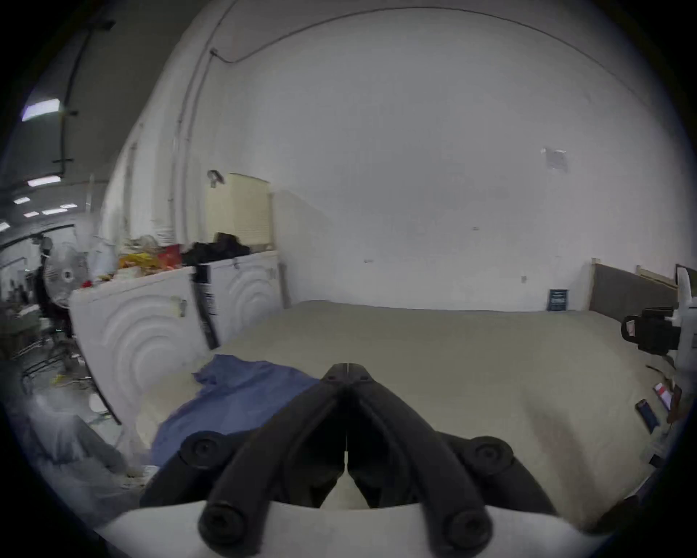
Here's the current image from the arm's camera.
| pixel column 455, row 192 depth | 100.1 centimetres |
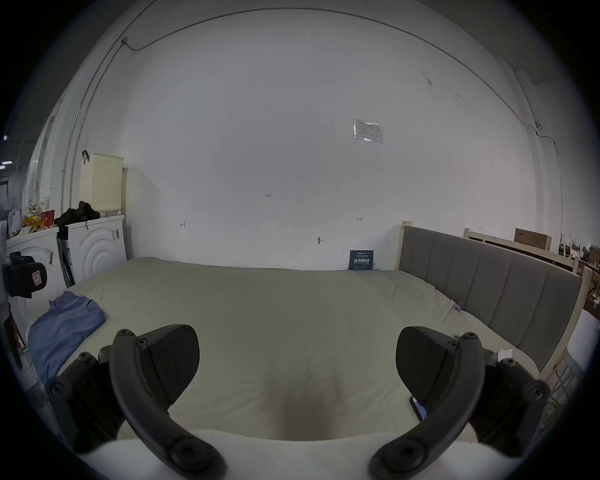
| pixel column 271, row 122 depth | 100.1 centimetres |
